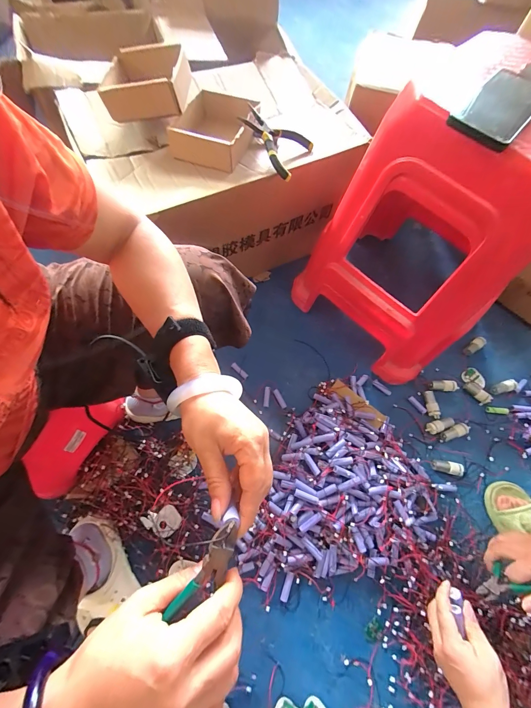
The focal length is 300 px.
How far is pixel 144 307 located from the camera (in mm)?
322

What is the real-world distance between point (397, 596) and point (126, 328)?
0.698 metres

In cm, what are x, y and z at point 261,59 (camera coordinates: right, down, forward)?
(-1.0, -71.4, 72.9)

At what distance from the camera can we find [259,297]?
0.842 metres

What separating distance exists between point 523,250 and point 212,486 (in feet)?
1.642

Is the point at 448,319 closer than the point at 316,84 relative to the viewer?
Yes

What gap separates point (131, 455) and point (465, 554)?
730mm

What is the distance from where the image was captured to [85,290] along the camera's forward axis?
0.385m

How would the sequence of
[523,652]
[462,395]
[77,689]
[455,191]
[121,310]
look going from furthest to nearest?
1. [462,395]
2. [523,652]
3. [455,191]
4. [121,310]
5. [77,689]

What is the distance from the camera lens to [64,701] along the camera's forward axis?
0.615 feet

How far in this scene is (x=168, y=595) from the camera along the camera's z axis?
23.1 cm

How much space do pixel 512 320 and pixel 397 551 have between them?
728mm

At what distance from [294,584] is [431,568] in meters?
0.273

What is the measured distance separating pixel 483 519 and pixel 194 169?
0.956 metres

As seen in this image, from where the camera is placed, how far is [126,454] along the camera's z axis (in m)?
0.639

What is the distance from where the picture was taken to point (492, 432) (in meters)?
0.738

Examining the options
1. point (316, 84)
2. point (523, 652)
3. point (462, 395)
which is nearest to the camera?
point (523, 652)

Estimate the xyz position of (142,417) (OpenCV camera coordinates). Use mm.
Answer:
(-270, 139, 660)

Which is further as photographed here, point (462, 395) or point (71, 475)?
point (462, 395)

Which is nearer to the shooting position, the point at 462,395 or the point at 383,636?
the point at 383,636

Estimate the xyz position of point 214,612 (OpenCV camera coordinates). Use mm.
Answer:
(-37, 186, 217)

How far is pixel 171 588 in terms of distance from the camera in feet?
0.770

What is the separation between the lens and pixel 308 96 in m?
0.710
